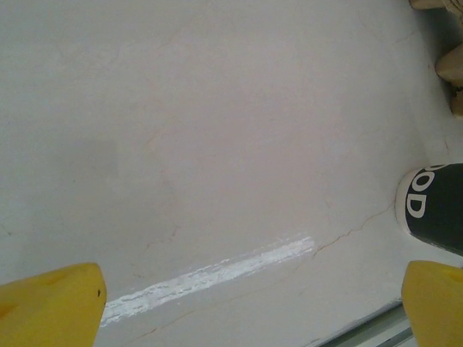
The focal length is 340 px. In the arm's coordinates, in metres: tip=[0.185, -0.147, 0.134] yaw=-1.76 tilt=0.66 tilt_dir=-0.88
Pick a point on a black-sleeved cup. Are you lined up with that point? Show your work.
Black-sleeved cup: at (462, 209)
Where the gripper would land if it went straight down: (163, 221)
Offset right in the image ≈ 0.189 m
Offset up in the image ≈ 0.002 m
Image right, in the arm's axes = (cos(yaw), sin(yaw)) = (cos(-1.76), sin(-1.76)) = (-0.188, -0.982)
Image up, in the arm's axes = (-sin(yaw), cos(yaw)) = (0.982, -0.188)
Move = offset right * image right + offset up * image up = 0.189 * (-0.188, -0.982) + 0.002 * (0.982, -0.188) = (-0.034, -0.186) m
Target = tip + move = (0.185, -0.147) + (-0.034, -0.186) = (0.151, -0.333) m
Distance to move = sqrt((-0.034)^2 + (-0.186)^2) = 0.189 m
Lined up (within 0.02 m)? 0.189 >= 0.02, so no
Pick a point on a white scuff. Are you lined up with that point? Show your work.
White scuff: at (131, 304)
Where the gripper would land if it went straight down: (163, 221)
Offset right in the image ≈ -0.019 m
Offset up in the image ≈ -0.046 m
Image right, in the arm's axes = (cos(yaw), sin(yaw)) = (cos(-1.76), sin(-1.76)) = (-0.188, -0.982)
Image up, in the arm's axes = (-sin(yaw), cos(yaw)) = (0.982, -0.188)
Move = offset right * image right + offset up * image up = -0.019 * (-0.188, -0.982) + (-0.046) * (0.982, -0.188) = (-0.042, 0.027) m
Target = tip + move = (0.185, -0.147) + (-0.042, 0.027) = (0.143, -0.120) m
Distance to move = sqrt((-0.042)^2 + 0.027^2) = 0.050 m
Lined up (within 0.02 m)? 0.050 >= 0.02, so no
